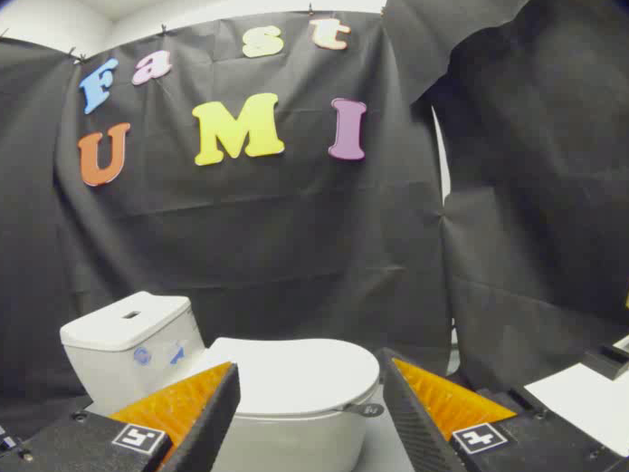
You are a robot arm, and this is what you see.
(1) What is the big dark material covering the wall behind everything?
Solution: It is a black sheet or curtain hung up as a backdrop.
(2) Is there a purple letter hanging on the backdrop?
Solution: Yes, there is.
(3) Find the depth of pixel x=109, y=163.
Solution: approximately 1.155 m
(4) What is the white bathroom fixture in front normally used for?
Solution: It is a toilet, used for disposing of human waste by flushing it away.
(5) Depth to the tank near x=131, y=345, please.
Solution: approximately 0.438 m
